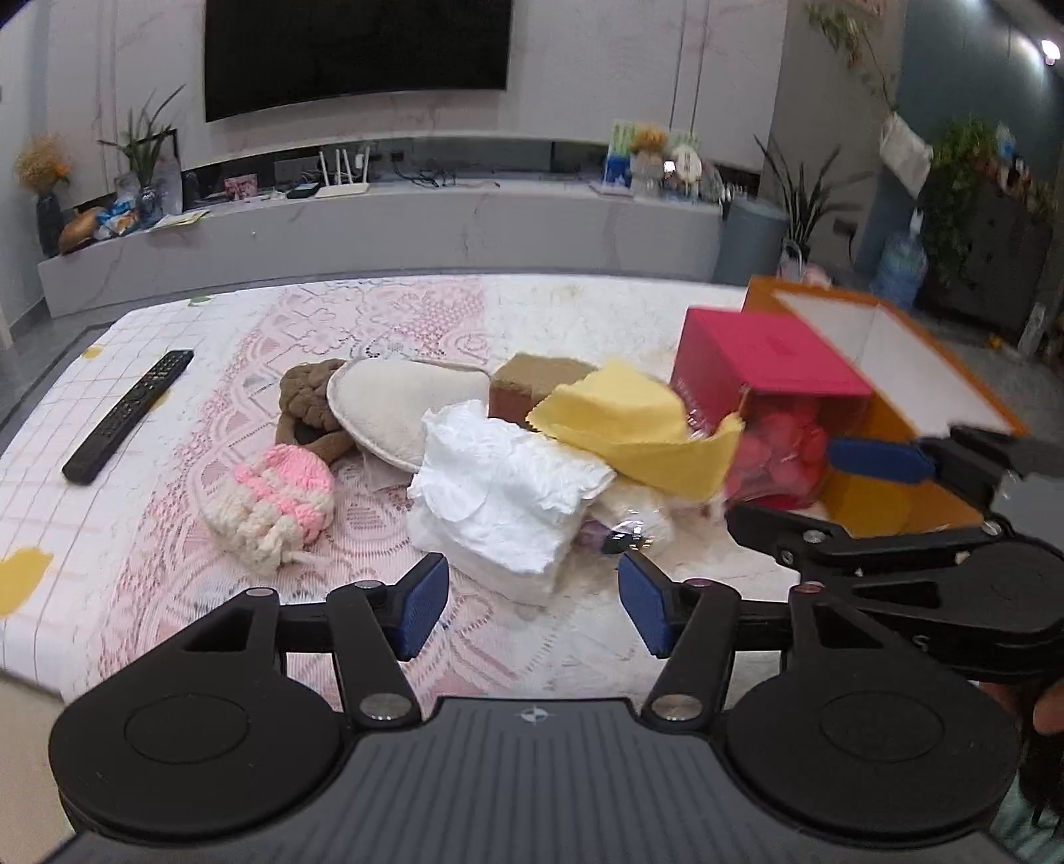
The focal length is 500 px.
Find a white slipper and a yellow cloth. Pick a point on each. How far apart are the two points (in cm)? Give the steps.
White slipper: pixel (406, 406), depth ≈ 34.5 cm
Yellow cloth: pixel (632, 426), depth ≈ 29.1 cm
Gap in the image plane ≈ 15.0 cm
Depth gap = 34.5 - 29.1 = 5.4 cm
Total distance = √(gap in the image plane² + depth gap²) = √(15.0² + 5.4²) = 15.9 cm
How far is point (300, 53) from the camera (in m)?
1.197
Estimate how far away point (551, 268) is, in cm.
178.8
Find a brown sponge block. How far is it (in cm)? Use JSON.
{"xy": [532, 389], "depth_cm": 31.3}
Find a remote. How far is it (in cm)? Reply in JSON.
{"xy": [130, 416], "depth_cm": 37.4}
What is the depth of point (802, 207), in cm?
176.1
